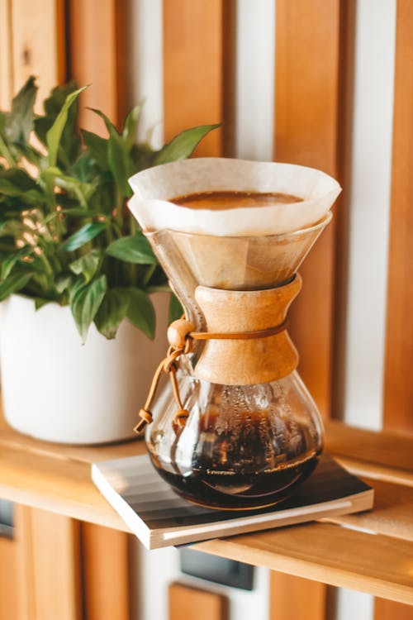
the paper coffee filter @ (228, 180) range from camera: 98.2 centimetres
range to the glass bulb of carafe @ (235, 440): 89.4 centimetres
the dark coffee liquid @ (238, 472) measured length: 11.1 centimetres
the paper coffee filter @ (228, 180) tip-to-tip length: 15.6 centimetres
